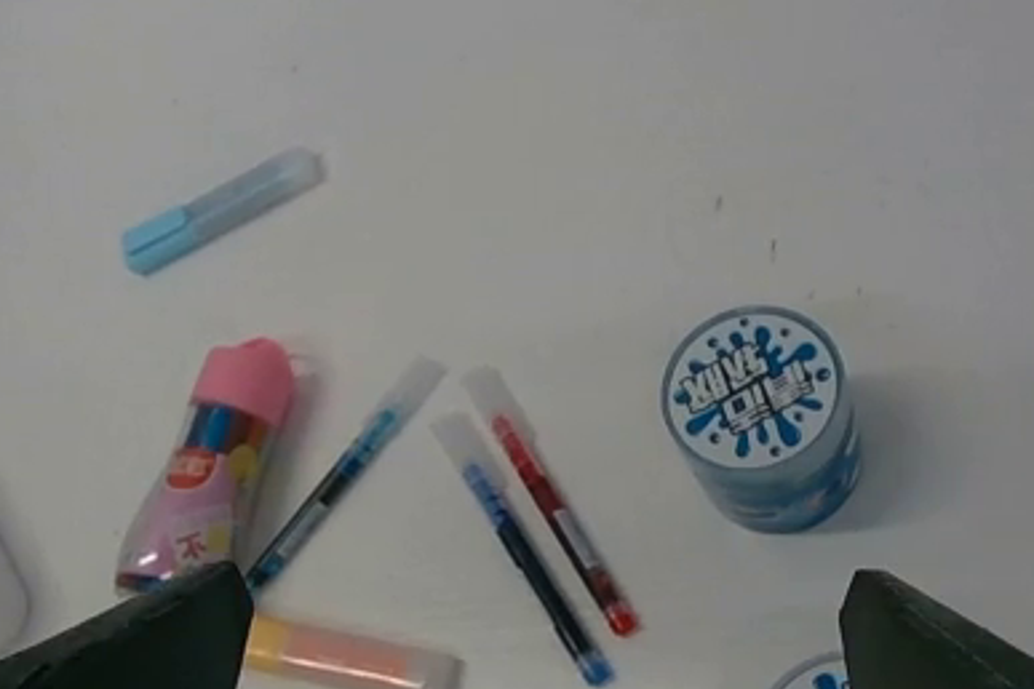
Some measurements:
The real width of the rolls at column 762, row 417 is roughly 6 cm.
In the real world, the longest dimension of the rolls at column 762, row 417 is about 9 cm.
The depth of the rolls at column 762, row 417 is 36 cm.
